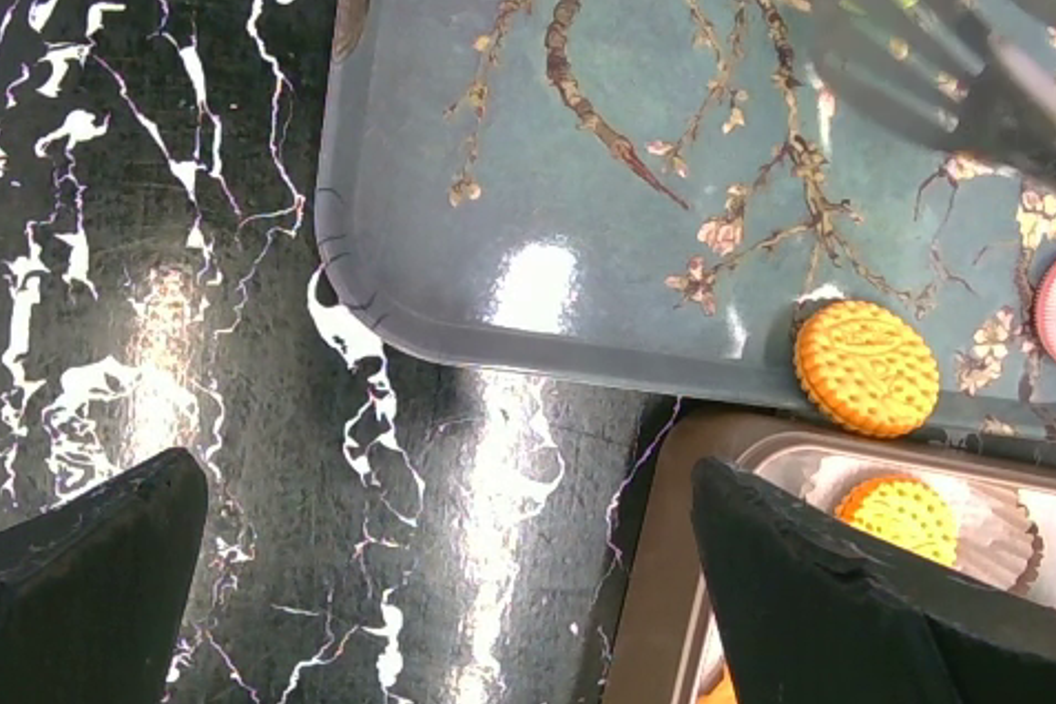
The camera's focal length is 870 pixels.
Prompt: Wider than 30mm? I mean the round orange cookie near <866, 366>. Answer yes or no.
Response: Yes.

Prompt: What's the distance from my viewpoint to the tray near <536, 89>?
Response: Around 272mm.

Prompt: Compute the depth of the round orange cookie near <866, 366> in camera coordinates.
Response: Around 272mm.

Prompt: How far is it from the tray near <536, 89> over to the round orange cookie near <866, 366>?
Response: Around 136mm.

